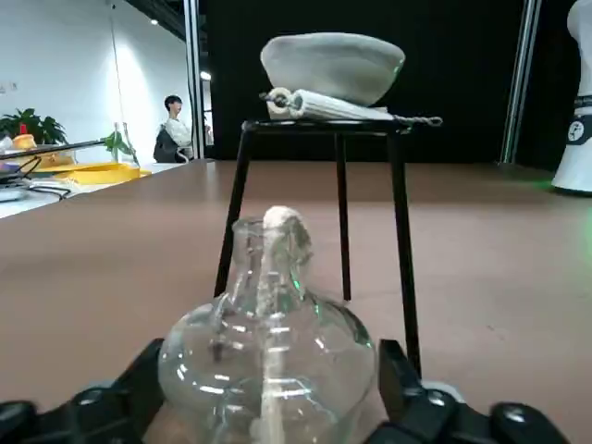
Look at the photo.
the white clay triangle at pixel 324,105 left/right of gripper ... right
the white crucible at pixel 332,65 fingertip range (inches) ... 5
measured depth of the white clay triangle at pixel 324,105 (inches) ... 6
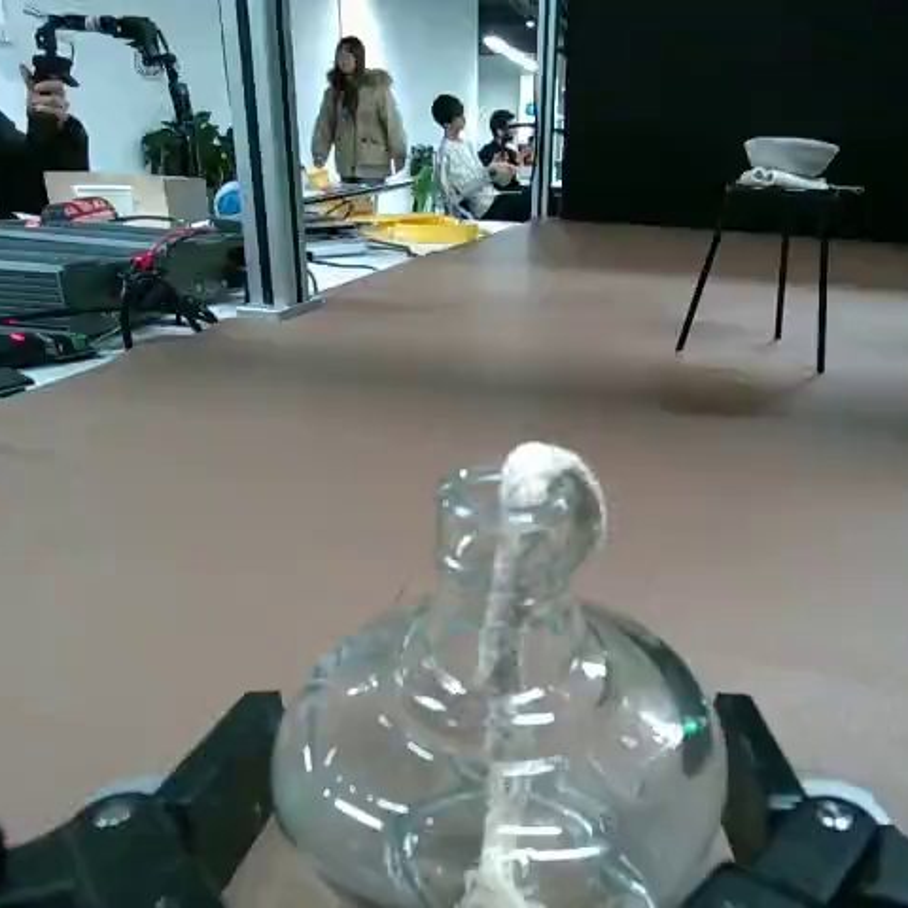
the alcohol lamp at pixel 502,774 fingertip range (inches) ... 2
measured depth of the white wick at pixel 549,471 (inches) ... 5
